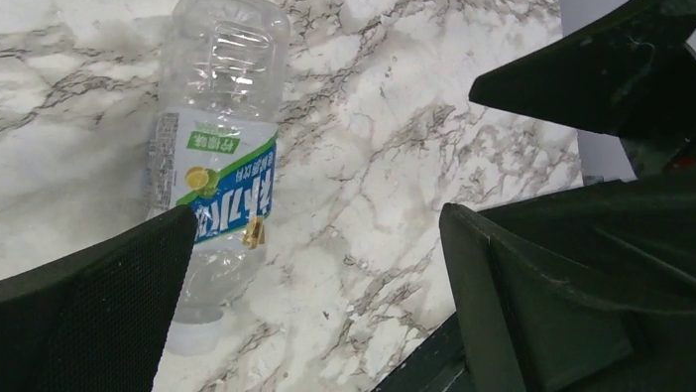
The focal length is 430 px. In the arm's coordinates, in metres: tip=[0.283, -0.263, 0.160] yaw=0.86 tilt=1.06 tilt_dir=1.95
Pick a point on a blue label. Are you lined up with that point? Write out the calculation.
Blue label: at (224, 203)
Going straight down, the gripper lands at: (211, 197)
Offset right in the image ~ 0.007 m
Offset up in the image ~ -0.003 m
Image right, in the arm's axes = (cos(yaw), sin(yaw)) = (cos(0.86), sin(0.86)) = (0.652, 0.758)
Image up, in the arm's axes = (-sin(yaw), cos(yaw)) = (-0.758, 0.652)
Move = offset right * image right + offset up * image up = 0.007 * (0.652, 0.758) + (-0.003) * (-0.758, 0.652) = (0.007, 0.003) m
New position = tip + move = (0.283, -0.263) + (0.007, 0.003) = (0.290, -0.260) m
Distance to move = sqrt(0.007**2 + 0.003**2) = 0.008 m
Lined up (within 0.02 m)? 0.008 < 0.02, so yes
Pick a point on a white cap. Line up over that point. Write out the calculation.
White cap: at (192, 337)
Going straight down, the gripper lands at: (211, 197)
Offset right in the image ~ 0.014 m, ignoring height (the point only appears left of the landing spot because of the viewpoint)
Offset up in the image ~ -0.095 m
Image right, in the arm's axes = (cos(yaw), sin(yaw)) = (cos(0.86), sin(0.86)) = (0.652, 0.758)
Image up, in the arm's axes = (-sin(yaw), cos(yaw)) = (-0.758, 0.652)
Move = offset right * image right + offset up * image up = 0.014 * (0.652, 0.758) + (-0.095) * (-0.758, 0.652) = (0.081, -0.051) m
New position = tip + move = (0.283, -0.263) + (0.081, -0.051) = (0.364, -0.314) m
Distance to move = sqrt(0.081**2 + (-0.051)**2) = 0.096 m
Lined up before the move (within 0.02 m)? 0.096 >= 0.02, so no
